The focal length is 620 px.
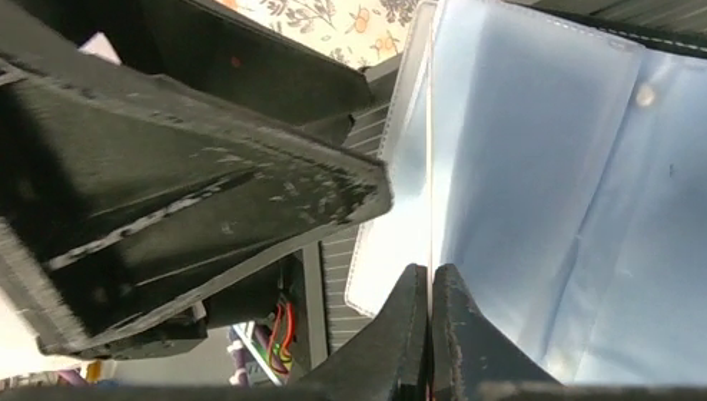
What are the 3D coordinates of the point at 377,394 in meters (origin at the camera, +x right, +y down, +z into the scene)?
(0.003, 0.023, 0.074)

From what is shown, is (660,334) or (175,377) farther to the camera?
(175,377)

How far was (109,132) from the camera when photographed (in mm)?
144

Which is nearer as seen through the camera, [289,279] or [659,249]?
[659,249]

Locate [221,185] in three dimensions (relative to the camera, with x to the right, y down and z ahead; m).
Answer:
(-0.031, -0.004, 0.153)

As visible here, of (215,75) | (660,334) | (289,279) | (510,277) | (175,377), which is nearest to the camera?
(660,334)

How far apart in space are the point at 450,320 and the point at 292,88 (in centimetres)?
13.6

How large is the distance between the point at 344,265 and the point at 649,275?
0.123 meters

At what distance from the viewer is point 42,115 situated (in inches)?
5.52

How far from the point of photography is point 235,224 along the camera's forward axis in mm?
159

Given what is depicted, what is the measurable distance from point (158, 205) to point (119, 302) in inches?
1.12

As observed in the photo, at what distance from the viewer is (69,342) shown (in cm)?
15.0

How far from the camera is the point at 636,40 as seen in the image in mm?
146

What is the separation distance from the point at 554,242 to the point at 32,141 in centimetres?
12.4

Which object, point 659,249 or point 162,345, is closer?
point 659,249

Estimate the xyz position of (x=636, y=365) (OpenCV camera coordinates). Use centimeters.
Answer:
(6.9, 4.0, 14.3)

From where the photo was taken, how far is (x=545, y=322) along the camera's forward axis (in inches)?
6.22

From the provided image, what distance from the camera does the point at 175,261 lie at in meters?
0.162

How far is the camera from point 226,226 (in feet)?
0.520

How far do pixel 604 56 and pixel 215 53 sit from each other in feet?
0.415

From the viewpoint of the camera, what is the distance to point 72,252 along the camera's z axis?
0.147 metres

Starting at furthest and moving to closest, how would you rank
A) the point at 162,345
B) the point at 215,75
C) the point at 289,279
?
the point at 289,279 > the point at 162,345 > the point at 215,75

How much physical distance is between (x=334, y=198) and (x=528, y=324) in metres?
0.061
